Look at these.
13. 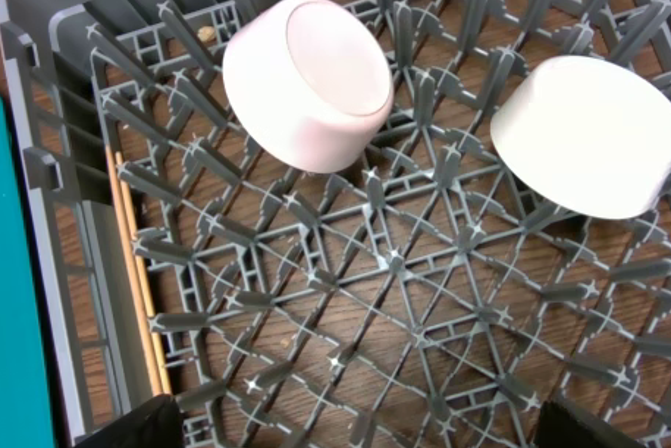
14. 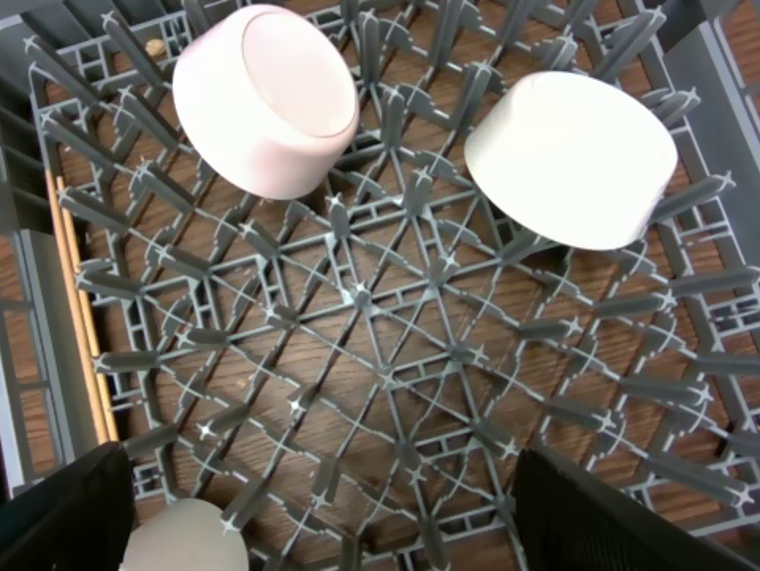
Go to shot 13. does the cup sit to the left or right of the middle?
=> right
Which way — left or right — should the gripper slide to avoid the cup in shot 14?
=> right
